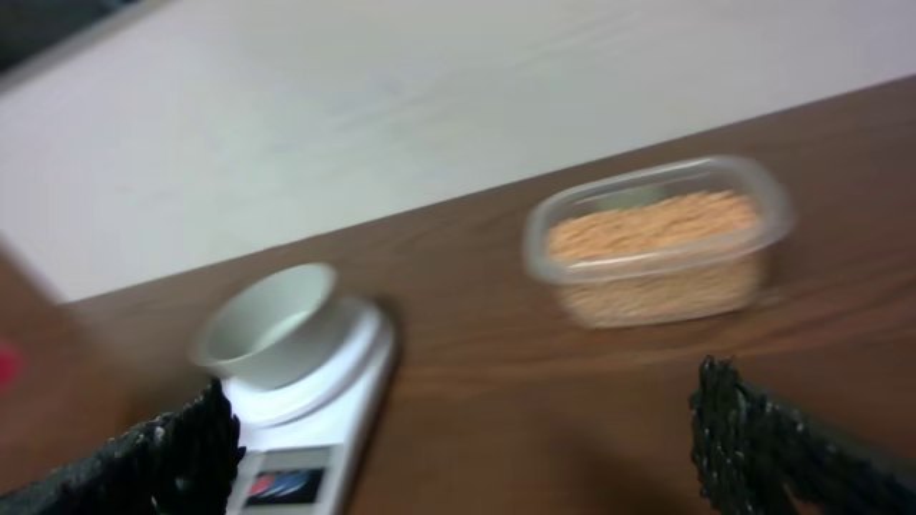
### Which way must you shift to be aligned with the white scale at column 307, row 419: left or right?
Left

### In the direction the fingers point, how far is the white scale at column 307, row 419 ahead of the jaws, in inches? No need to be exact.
7 in

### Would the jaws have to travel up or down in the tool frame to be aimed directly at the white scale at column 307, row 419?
Down

